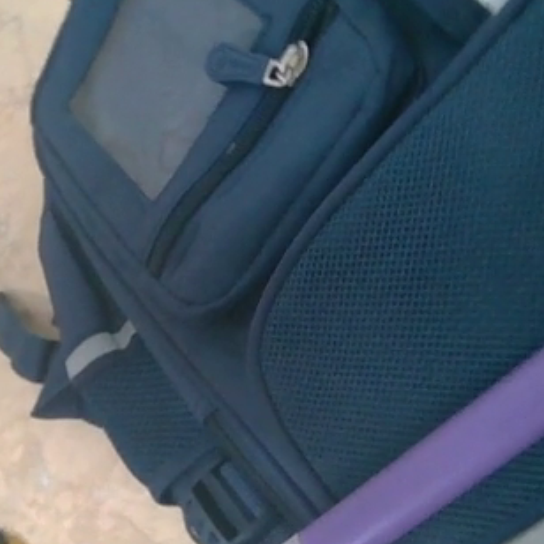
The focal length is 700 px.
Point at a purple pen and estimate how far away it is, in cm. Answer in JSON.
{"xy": [453, 468], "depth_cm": 16.6}
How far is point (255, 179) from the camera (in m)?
0.233
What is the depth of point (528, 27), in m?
0.176
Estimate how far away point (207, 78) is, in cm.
25.9
